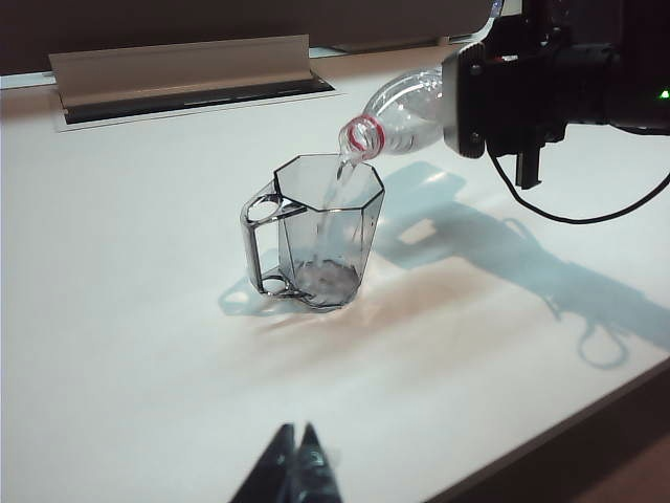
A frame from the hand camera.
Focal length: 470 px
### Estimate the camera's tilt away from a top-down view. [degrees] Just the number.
50

